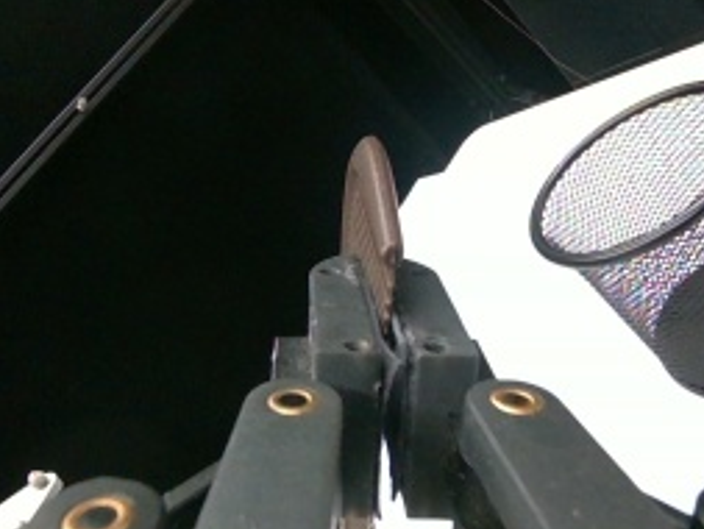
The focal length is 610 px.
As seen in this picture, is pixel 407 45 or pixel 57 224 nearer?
pixel 57 224

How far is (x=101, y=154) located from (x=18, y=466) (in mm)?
667

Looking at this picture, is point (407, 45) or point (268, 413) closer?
point (268, 413)

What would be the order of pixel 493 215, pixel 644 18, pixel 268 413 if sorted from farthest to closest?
1. pixel 644 18
2. pixel 493 215
3. pixel 268 413

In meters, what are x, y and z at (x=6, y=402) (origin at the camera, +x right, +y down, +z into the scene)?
(-0.701, 0.280, 1.181)

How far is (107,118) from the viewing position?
4.053 feet

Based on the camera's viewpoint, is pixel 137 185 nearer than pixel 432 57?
Yes

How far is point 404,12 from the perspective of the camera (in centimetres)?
144.9

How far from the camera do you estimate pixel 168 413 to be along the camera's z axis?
1322 mm

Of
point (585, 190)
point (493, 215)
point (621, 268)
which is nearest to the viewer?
point (621, 268)

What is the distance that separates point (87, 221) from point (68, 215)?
3.9 centimetres

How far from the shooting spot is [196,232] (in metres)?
1.335

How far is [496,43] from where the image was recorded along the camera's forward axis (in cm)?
154.0

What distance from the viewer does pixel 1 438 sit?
1.180 m

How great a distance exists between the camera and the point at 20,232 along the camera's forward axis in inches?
46.19

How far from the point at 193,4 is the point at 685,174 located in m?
1.236

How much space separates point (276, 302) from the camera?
1430 millimetres

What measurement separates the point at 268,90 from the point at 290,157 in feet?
0.533

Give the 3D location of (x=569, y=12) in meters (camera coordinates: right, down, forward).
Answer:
(0.540, -0.631, 1.546)

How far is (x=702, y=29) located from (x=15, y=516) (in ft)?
5.694

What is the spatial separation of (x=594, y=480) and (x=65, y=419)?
136.3 centimetres

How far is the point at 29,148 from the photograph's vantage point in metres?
1.158

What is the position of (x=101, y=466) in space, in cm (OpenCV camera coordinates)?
(-54.0, 43.5, 126.6)
